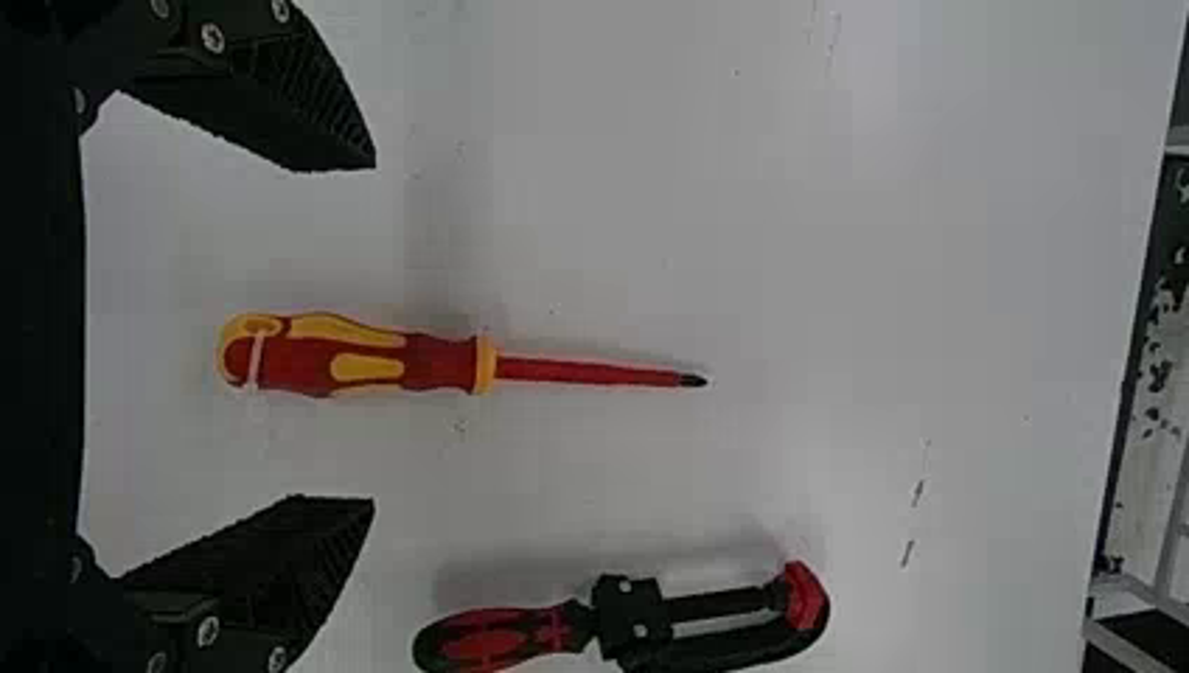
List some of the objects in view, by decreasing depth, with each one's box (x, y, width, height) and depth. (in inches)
black red hand tool: [412, 561, 418, 112], 10.7 in
red yellow screwdriver: [216, 314, 491, 84], 8.7 in

